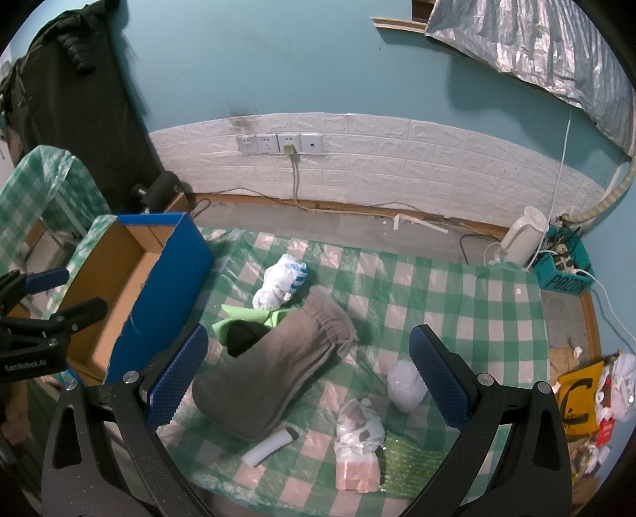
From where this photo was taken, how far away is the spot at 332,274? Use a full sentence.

The camera sees the spot at 332,274 at a depth of 14.9 inches.

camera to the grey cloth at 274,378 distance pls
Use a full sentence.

From the look of it, the grey cloth at 274,378 is 9.7 inches from the camera.

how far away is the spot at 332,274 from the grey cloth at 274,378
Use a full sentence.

The grey cloth at 274,378 and the spot at 332,274 are 7.4 inches apart.

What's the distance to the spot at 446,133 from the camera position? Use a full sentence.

The spot at 446,133 appears at a camera distance of 24.0 inches.

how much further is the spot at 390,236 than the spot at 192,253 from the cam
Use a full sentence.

The distance from the camera to the spot at 390,236 minus the distance to the spot at 192,253 comes out to 20.9 inches.

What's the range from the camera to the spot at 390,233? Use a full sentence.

Measured from the camera, the spot at 390,233 is 35.4 inches away.

